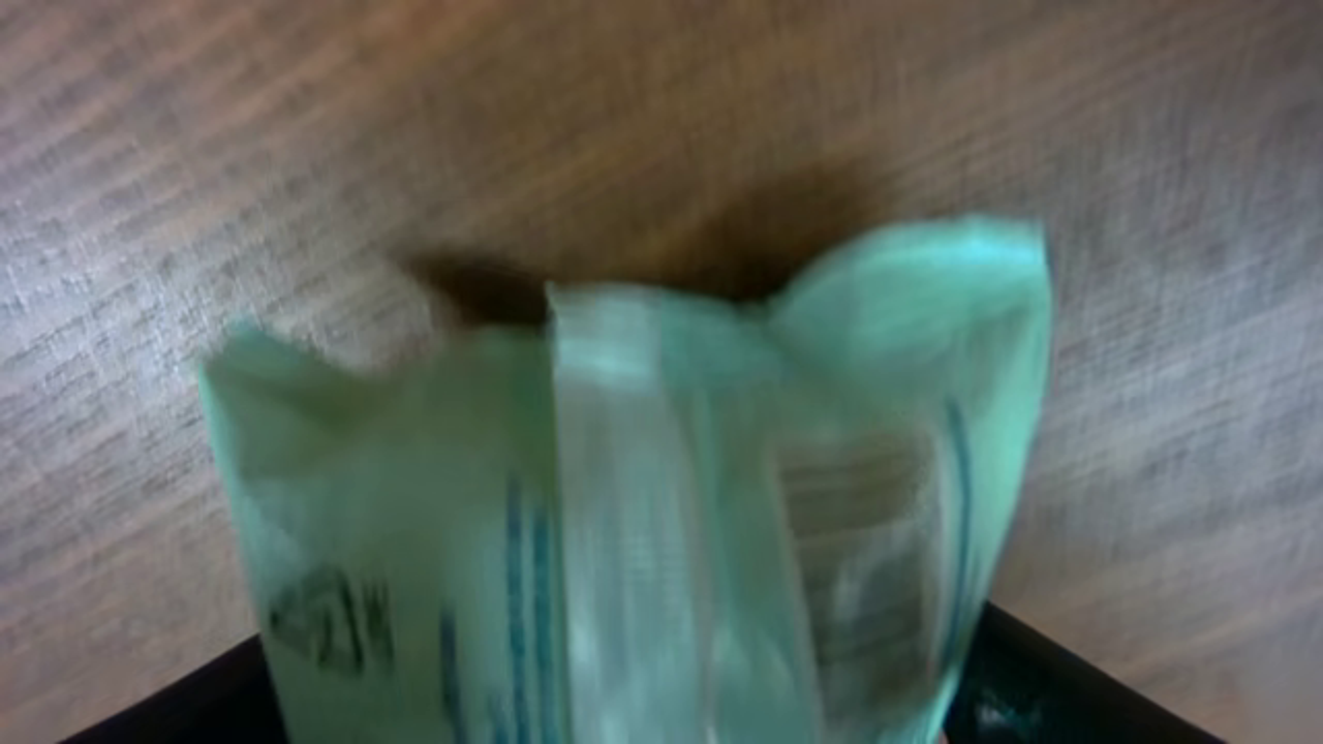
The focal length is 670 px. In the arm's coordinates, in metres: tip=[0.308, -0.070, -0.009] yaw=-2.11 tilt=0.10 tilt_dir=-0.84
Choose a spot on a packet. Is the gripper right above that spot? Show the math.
Packet: pixel (619, 497)
Going straight down, the gripper lands at: (653, 603)
Gap right in the picture ≈ -0.004 m
Gap up in the picture ≈ 0.032 m
Picture right, in the arm's axes = (cos(yaw), sin(yaw)) = (cos(-2.11), sin(-2.11)) = (-0.513, -0.858)
Picture up, in the arm's axes = (-sin(yaw), cos(yaw)) = (0.858, -0.513)
Move = gap right × picture right + gap up × picture up = -0.004 × (-0.513, -0.858) + 0.032 × (0.858, -0.513) = (0.030, -0.013) m
New position = tip + move = (0.308, -0.070) + (0.030, -0.013) = (0.338, -0.083) m
Distance to move = √(0.030² + (-0.013)²) = 0.033 m
Lined up (within 0.02 m)? 0.033 ≥ 0.02, so no
